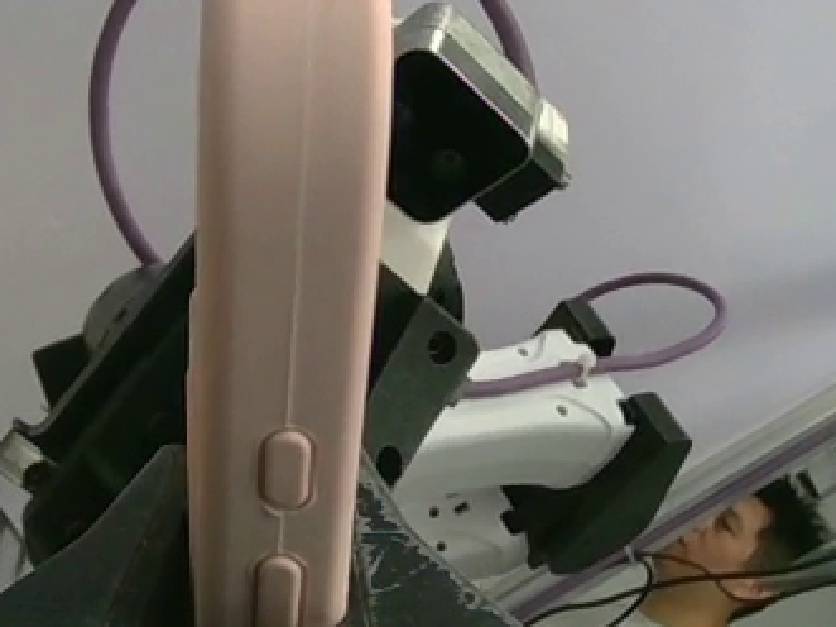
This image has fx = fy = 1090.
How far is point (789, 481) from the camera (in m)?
0.91
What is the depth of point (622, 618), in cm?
91.6
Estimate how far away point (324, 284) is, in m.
0.07
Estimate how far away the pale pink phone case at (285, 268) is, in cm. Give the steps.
Real span ≈ 1.2 cm
Endpoints: (195, 265), (374, 272)
Span in the image = √((374 - 195)² + (272 - 265)²) = 179 px
Distance = focal length × real span / span in the image = 1090 × 1.2 / 179 = 7.3 cm
